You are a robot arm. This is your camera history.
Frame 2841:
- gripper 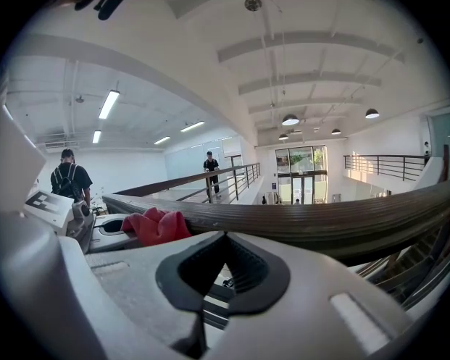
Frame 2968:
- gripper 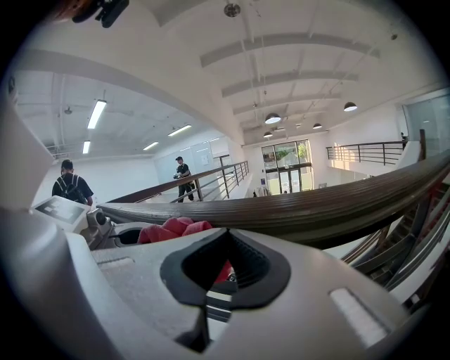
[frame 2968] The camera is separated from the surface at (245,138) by 7.2 m.
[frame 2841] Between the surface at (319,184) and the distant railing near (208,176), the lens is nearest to the distant railing near (208,176).
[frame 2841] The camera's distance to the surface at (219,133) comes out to 5.0 m.
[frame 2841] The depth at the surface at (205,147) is 5.4 m.
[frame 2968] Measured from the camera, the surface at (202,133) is 5.1 m away.
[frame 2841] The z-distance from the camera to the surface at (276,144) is 6.5 m.
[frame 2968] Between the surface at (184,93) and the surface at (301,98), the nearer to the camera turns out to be the surface at (184,93).
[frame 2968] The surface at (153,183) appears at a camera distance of 6.0 m.
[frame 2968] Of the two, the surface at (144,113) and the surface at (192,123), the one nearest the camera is the surface at (144,113).
